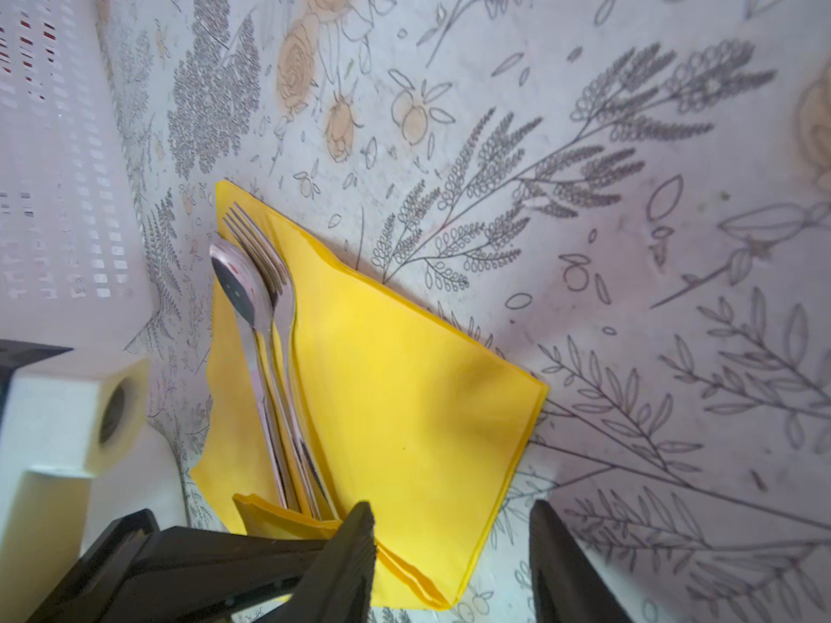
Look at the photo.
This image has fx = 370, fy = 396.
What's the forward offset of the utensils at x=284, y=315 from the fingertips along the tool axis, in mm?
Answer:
Estimated 92 mm.
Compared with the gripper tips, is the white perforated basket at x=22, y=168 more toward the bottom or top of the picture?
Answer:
The white perforated basket at x=22, y=168 is nearer the top of the picture than the gripper tips.
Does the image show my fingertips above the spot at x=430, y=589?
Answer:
Yes.
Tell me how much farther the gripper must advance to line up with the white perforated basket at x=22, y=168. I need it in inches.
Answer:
That'd be 7.9 in.
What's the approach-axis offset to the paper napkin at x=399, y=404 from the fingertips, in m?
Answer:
Around 0.040 m forward.
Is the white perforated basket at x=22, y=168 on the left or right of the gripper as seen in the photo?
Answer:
Left, no doubt.
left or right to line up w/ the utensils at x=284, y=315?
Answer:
Confirmed: left.
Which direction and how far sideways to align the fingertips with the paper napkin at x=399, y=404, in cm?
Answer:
That's 1.7 cm to the left.
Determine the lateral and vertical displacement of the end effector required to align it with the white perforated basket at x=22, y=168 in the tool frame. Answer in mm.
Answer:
Shift 283 mm to the left and 60 mm up.
